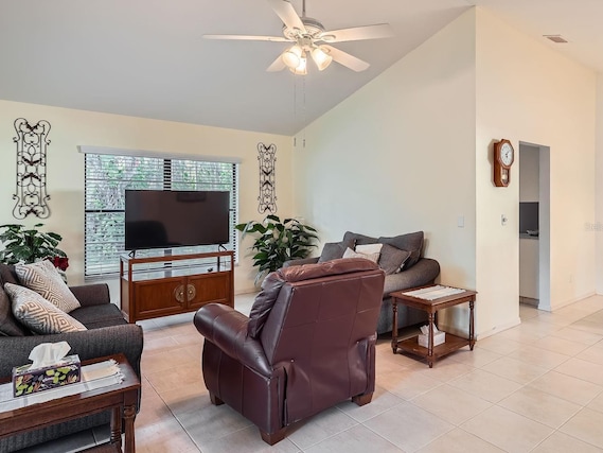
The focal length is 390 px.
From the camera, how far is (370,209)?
5.31 meters

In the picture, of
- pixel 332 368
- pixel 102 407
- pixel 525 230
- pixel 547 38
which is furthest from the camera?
pixel 525 230

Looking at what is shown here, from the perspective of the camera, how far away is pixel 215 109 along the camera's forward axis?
17.3 feet

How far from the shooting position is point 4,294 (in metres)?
2.19

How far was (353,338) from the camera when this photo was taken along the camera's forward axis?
2.56 m

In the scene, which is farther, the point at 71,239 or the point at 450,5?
the point at 71,239

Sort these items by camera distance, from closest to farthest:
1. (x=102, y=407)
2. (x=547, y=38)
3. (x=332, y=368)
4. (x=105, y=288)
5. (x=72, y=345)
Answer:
(x=102, y=407) → (x=72, y=345) → (x=332, y=368) → (x=105, y=288) → (x=547, y=38)

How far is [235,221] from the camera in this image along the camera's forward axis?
6.04m

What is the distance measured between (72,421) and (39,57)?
11.1 feet

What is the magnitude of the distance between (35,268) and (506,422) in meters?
3.55

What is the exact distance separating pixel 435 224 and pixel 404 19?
85.3 inches

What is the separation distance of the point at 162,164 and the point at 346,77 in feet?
8.82

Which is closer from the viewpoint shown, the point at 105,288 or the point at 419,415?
the point at 419,415

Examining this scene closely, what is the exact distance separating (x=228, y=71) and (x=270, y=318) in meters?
3.30

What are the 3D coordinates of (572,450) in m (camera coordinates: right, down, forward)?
(1.52, 1.25, 2.27)

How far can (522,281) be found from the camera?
18.4 feet

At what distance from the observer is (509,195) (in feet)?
14.7

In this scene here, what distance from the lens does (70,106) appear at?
4550 millimetres

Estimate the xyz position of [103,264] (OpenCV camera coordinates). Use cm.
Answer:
(-250, 48, 490)

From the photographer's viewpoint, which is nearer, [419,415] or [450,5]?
[419,415]

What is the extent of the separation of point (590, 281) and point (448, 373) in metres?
4.11

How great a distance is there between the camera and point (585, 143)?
5.77 metres

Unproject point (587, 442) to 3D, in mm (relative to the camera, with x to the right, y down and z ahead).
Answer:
(1649, 1248, 2335)
